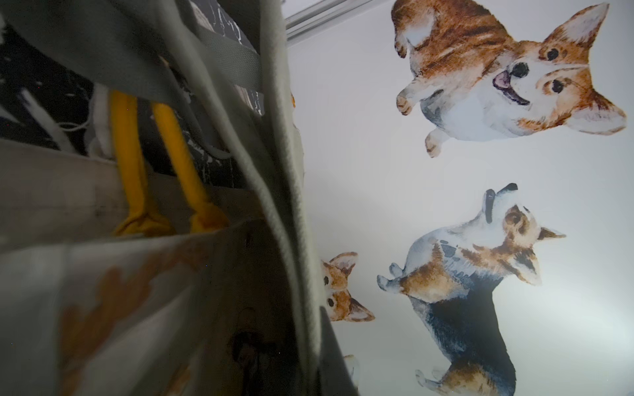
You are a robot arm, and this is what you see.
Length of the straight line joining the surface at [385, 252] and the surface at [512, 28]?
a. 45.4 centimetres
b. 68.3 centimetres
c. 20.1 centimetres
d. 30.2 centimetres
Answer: a
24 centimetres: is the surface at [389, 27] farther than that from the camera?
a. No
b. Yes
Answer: b
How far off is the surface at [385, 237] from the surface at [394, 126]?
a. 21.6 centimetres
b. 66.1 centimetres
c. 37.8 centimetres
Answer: a
